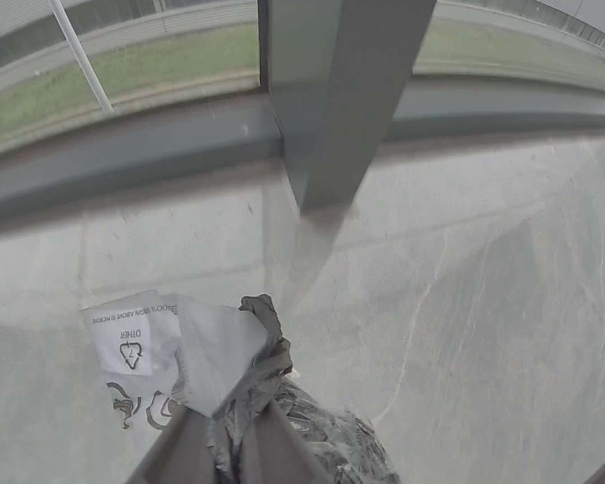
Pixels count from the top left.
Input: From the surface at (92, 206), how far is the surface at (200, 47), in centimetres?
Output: Straight line: 22.9 centimetres.
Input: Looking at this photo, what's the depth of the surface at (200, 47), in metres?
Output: Somewhere near 0.242 metres.
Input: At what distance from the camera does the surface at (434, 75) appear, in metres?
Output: It's about 0.386 metres away.
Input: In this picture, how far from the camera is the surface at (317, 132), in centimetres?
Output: It's 20.4 centimetres away.
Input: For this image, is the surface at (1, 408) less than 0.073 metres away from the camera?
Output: no
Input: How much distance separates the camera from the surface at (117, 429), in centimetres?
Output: 20.7 centimetres.
